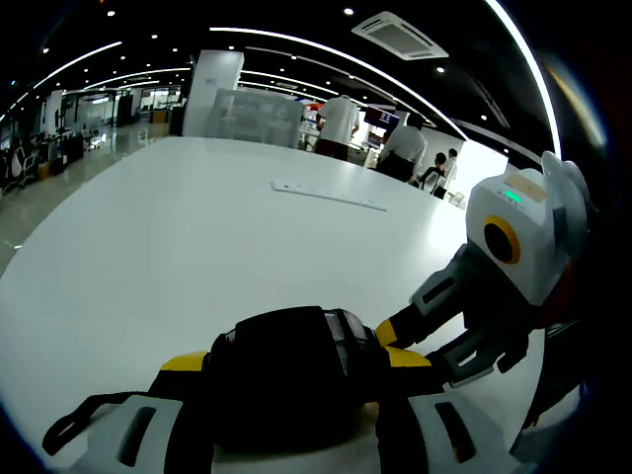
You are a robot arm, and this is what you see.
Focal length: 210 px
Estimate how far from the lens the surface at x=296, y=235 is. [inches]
It's about 10.9 in away.

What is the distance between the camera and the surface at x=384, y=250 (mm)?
305 mm, roughly.

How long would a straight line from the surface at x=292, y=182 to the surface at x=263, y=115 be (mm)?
Looks like 802 mm.

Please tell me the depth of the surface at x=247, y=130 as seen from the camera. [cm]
Depth: 95.7 cm.

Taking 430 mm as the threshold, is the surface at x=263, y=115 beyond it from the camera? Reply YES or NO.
YES

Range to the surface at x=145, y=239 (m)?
It's about 0.195 m away.

